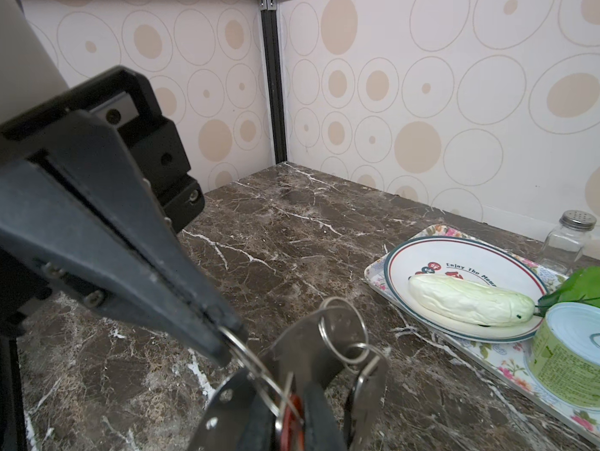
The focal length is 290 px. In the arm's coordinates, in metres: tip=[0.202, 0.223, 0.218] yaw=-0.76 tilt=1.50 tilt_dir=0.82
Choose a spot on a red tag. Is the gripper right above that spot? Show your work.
Red tag: pixel (292, 428)
Where the gripper would land: (290, 402)
Offset right in the image ≈ 0.001 m
Offset up in the image ≈ -0.014 m
Image right, in the arm's axes = (cos(yaw), sin(yaw)) = (cos(-0.76), sin(-0.76)) = (0.725, -0.689)
Image up, in the arm's axes = (-sin(yaw), cos(yaw)) = (0.689, 0.725)
Move = offset right * image right + offset up * image up = 0.001 * (0.725, -0.689) + (-0.014) * (0.689, 0.725) = (-0.009, -0.011) m
Target = tip + move = (0.202, 0.223) + (-0.009, -0.011) = (0.193, 0.212) m
Length of the move = sqrt((-0.009)^2 + (-0.011)^2) = 0.014 m
Lined up (within 0.02 m)? 0.014 < 0.02, so yes
